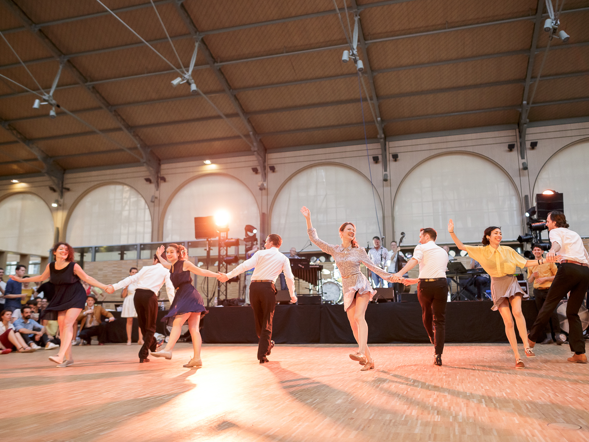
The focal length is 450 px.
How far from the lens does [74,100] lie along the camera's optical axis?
1543 centimetres

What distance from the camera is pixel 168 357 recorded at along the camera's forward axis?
18.7 feet

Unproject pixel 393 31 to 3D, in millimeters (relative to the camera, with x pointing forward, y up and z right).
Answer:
(12150, 5155, 2697)

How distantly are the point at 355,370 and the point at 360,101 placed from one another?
36.8 feet

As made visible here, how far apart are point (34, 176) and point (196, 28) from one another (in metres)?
11.0

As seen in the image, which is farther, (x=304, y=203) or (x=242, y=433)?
(x=304, y=203)

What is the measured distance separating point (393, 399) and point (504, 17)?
11.7m

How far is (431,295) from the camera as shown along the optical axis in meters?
4.87

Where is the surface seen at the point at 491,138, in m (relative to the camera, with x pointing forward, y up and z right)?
(14.78, 2.76, 6.58)

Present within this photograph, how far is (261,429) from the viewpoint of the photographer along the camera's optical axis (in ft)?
7.11

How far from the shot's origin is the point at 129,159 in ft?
59.0

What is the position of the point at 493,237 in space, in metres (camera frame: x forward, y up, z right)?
(4.73, -0.17, 2.13)

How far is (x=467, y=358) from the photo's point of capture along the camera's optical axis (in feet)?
17.6

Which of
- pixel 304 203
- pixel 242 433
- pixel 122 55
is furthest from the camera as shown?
pixel 304 203

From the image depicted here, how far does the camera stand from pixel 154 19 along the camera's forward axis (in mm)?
12396

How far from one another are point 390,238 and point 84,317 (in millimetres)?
9304

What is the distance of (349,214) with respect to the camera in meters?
15.7

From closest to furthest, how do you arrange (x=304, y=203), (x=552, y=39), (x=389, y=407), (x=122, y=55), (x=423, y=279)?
(x=389, y=407)
(x=423, y=279)
(x=552, y=39)
(x=122, y=55)
(x=304, y=203)

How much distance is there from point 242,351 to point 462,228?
32.9ft

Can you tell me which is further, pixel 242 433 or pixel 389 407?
pixel 389 407

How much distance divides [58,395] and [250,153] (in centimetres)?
1412

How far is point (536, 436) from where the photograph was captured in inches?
75.5

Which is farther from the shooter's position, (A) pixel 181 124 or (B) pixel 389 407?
(A) pixel 181 124
